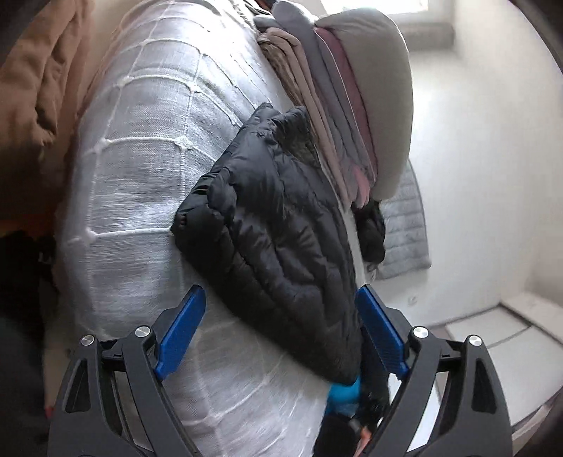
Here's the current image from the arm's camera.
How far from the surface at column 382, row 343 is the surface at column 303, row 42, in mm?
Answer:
719 mm.
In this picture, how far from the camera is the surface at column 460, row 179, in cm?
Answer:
150.9 cm.
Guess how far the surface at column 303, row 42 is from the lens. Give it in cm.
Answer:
47.1 cm.
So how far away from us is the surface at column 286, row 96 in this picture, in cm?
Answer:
55.7 cm.
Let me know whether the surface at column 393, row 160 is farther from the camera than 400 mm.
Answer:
Yes.
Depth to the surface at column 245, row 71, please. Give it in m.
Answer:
0.302 m.
